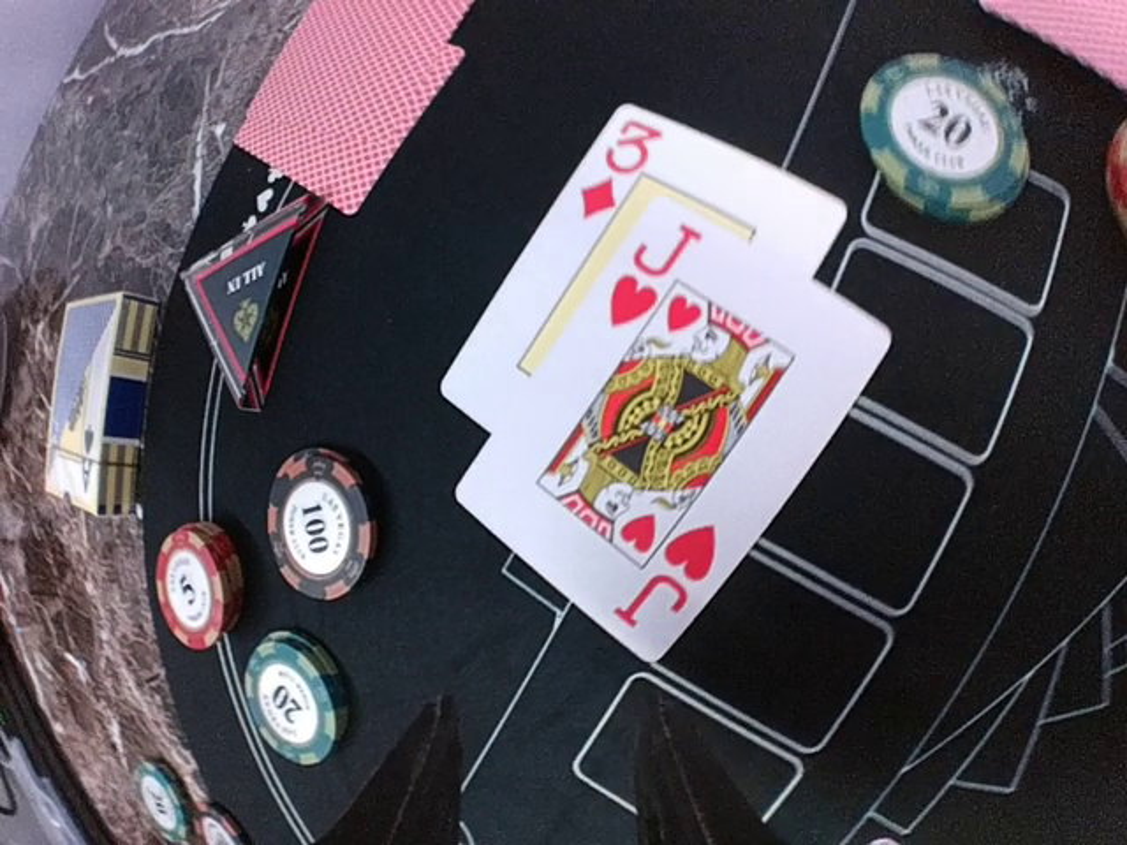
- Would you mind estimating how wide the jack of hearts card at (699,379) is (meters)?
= 0.061
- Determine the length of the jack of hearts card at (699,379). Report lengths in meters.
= 0.090
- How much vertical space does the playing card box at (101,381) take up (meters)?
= 0.020
